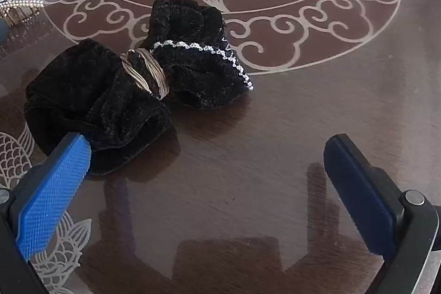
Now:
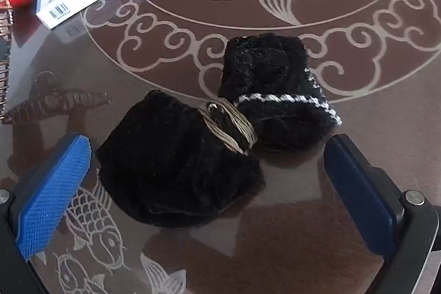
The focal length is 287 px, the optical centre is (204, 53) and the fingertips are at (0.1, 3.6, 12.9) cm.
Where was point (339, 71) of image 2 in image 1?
[258, 50]
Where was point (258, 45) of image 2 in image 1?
[177, 4]
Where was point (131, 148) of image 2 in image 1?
[55, 82]
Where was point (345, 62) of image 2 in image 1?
[265, 43]
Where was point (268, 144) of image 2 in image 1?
[178, 93]
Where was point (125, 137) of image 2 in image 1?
[52, 73]
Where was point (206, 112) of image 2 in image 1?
[125, 56]
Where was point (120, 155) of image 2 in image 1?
[45, 88]
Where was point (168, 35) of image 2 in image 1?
[110, 12]
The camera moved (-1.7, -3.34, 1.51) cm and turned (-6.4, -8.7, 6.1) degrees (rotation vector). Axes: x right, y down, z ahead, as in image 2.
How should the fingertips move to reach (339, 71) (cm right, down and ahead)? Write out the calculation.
Match in image 1: (258, 50)
Lens distortion: significant, but it mostly cancels in the depth
Corrected for the turn = (258, 50) rotated by (6.4, 8.7, -6.1) degrees = (303, 9)
Shift in y = 9 - 71 = -62 px
Pixels from centre = 9 - 53 = -44 px
Depth = (focal length * move down - pixels from centre * move ahead) / shift = (287 * (-3.34) - (-44) * 1.51) / (-62) = (-958.58 - (-66.44)) / (-62) = -892.14 / (-62) = 14.4 cm
Right of the camera ≈ 7.3 cm
Down from the camera ≈ 1.0 cm
From the fingertips = (right, down, depth) - fingertips = (7.3, 1.0, 14.4) - (0.1, 3.6, 12.9) = (7.2, -2.6, 1.5) cm
Between the fingers? no
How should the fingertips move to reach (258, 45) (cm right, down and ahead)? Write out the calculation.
Match in image 1: (177, 4)
Lens distortion: small
Corrected for the turn = (177, 4) rotated by (6.4, 8.7, -6.1) degrees = (214, -29)
Shift in y = -29 - 45 = -74 px
Pixels from centre = -29 - 53 = -82 px
Depth = (focal length * move down - pixels from centre * move ahead) / shift = (287 * (-3.34) - (-82) * 1.51) / (-74) = (-958.58 - (-123.82)) / (-74) = -834.76 / (-74) = 11.3 cm
Right of the camera = (x - centre x) * depth / focal length = (258 - 204) * 11.3 / 287 = 2.1 cm
Down from the camera = (y - centre y) * depth / focal length = (45 - 53) * 11.3 / 287 = -0.3 cm
From the fingertips = (right, down, depth) - fingertips = (2.1, -0.3, 11.3) - (0.1, 3.6, 12.9) = (2.0, -3.9, -1.6) cm
Between the fingers? no
